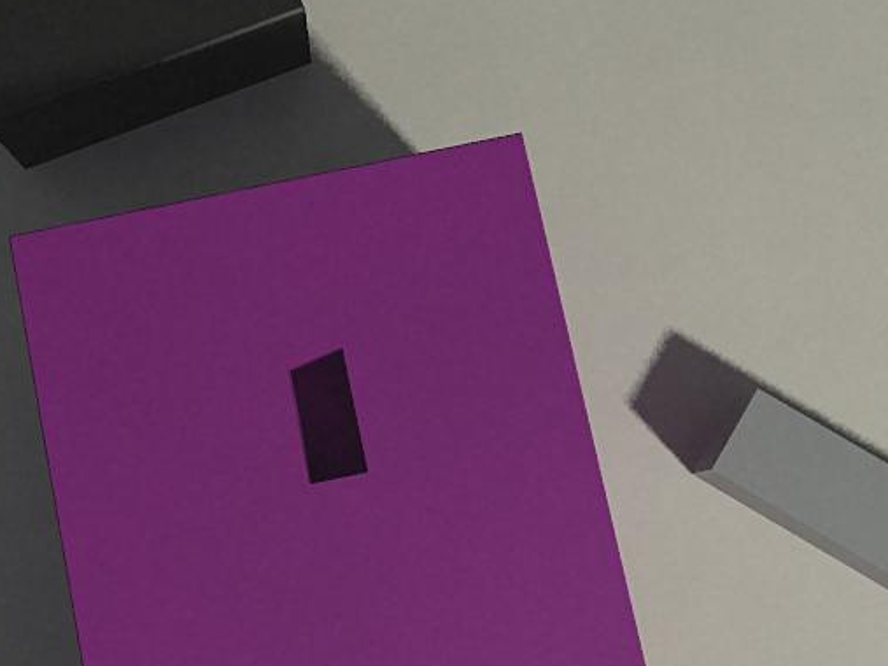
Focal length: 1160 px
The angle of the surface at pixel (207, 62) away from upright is 0 deg.
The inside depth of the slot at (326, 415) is 1.7 cm.
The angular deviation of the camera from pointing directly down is 11 deg.
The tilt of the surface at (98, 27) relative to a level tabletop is 0 deg.
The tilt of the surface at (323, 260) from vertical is 90 deg.
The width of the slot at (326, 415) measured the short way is 1.2 cm.
